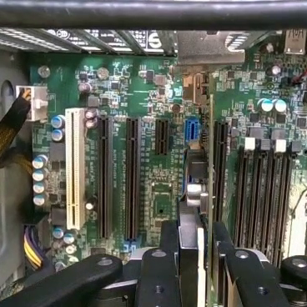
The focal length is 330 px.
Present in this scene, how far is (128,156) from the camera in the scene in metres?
0.232

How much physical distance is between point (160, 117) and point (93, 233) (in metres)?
0.101

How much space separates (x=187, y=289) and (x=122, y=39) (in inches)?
4.92

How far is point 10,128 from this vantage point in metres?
0.177

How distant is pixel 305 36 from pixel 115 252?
0.201 metres

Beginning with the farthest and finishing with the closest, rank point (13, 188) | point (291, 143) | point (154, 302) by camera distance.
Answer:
point (13, 188) > point (291, 143) > point (154, 302)

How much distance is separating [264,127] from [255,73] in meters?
0.038

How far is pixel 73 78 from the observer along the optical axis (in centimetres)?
23.4

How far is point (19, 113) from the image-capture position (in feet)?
0.605

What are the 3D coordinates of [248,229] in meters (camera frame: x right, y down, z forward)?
(0.070, 0.056, 0.241)

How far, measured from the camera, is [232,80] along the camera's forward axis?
22.5 cm

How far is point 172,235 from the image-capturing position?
0.136 metres

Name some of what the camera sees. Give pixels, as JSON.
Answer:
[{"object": "gpu", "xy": [195, 193]}]

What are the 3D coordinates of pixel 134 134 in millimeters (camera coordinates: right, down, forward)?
(-13, -13, 228)

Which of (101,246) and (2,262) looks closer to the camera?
(2,262)

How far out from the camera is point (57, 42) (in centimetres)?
18.5

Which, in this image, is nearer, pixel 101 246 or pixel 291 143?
pixel 291 143

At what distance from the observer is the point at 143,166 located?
0.789 ft
